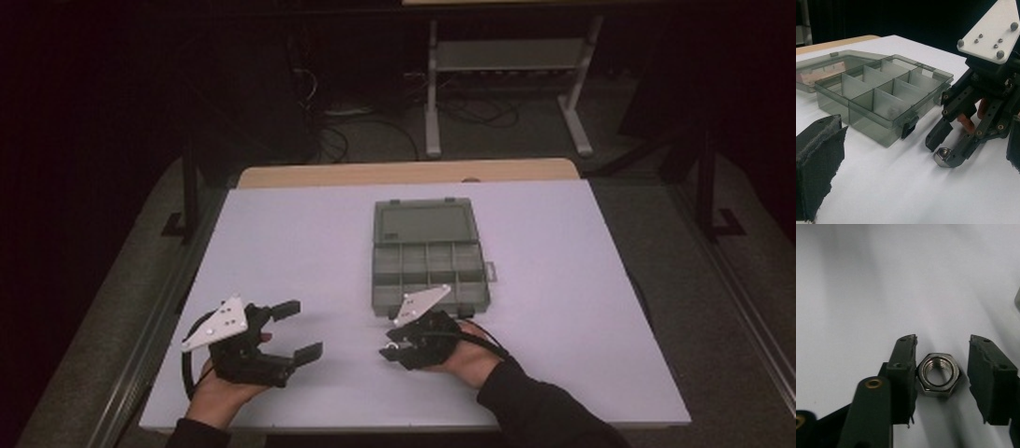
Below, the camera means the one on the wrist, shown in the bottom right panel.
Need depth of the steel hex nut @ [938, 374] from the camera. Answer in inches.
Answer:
Roughly 4.2 in
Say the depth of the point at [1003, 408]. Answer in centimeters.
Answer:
Roughly 6.5 cm
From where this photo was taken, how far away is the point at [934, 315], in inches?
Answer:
Roughly 5.2 in
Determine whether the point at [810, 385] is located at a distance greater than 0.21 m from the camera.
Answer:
No
